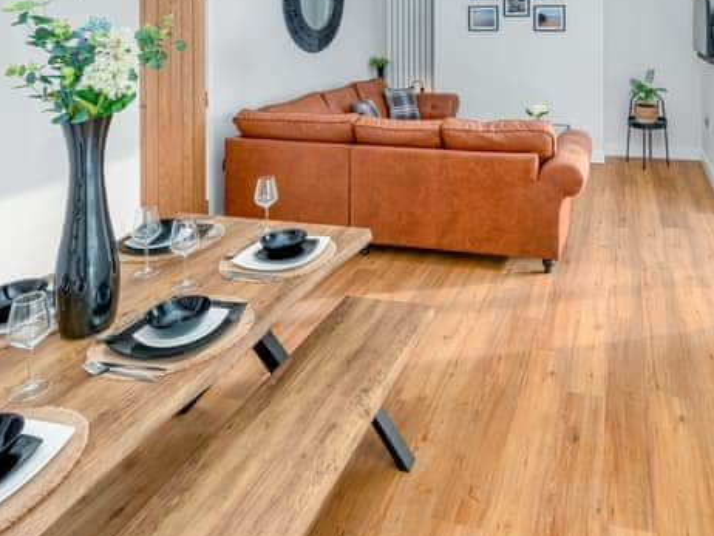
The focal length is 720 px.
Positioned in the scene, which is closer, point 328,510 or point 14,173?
point 328,510

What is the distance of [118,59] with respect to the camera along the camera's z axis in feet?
5.45

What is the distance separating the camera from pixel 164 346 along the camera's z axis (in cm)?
170

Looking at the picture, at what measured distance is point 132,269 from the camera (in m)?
2.27

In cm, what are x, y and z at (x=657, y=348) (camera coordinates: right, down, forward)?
(142, 38, 341)

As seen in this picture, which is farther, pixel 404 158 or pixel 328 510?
pixel 404 158

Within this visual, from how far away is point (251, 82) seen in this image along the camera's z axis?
6144 millimetres

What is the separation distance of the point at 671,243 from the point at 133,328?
431cm

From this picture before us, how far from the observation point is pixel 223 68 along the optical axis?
5.72m

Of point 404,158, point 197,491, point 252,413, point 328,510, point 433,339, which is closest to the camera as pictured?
point 197,491

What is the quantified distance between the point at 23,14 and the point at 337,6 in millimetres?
6509

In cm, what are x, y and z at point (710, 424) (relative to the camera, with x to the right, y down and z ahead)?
(133, 59, 273)

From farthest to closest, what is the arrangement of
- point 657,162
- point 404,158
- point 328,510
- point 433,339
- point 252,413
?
1. point 657,162
2. point 404,158
3. point 433,339
4. point 328,510
5. point 252,413

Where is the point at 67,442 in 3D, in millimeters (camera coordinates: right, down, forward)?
(-521, 313, 1324)

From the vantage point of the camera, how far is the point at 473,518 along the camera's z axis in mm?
2231

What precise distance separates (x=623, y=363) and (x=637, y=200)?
3.52 m

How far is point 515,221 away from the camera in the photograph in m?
4.49

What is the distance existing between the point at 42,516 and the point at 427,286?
333 cm

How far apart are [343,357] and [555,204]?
8.44 feet

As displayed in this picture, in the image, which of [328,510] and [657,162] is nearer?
[328,510]

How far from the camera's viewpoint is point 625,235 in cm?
530

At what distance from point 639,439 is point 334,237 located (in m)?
1.33

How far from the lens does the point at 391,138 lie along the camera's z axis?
15.4 ft
